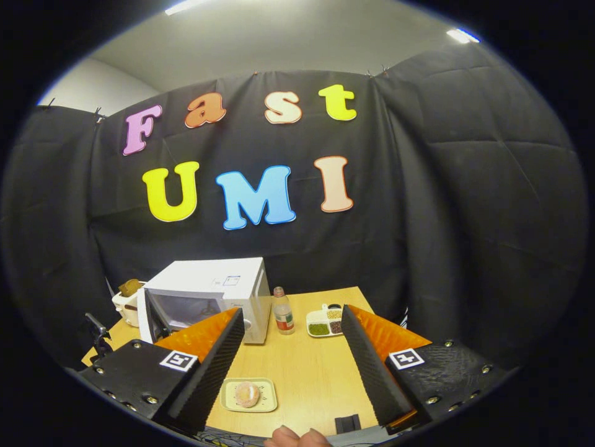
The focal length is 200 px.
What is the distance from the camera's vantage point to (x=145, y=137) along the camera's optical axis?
2.391ft

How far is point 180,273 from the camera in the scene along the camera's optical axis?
0.623m

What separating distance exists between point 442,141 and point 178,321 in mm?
1307

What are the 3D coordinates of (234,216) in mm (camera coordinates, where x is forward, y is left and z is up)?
(841, 277, 33)

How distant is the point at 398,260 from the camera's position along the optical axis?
91.3cm

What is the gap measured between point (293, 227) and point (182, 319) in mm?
651

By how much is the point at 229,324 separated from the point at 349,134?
99.2 centimetres

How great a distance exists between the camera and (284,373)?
0.410 meters

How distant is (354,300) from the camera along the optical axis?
28.91 inches

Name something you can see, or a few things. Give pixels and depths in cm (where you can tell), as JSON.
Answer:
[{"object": "bottle", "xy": [282, 312], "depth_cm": 56.8}, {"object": "pale plate", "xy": [248, 395]}, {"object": "light wooden table", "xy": [315, 366], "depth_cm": 42.9}, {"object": "white microwave oven", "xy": [210, 295], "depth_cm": 50.6}]

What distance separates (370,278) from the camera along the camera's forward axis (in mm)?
926

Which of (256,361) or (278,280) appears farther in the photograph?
(278,280)

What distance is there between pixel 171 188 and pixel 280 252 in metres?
0.626

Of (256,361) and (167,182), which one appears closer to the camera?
(256,361)

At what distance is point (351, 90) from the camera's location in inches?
33.15

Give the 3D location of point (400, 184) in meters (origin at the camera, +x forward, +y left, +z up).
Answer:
(0.865, -0.509, 0.218)

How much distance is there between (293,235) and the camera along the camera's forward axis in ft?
2.867
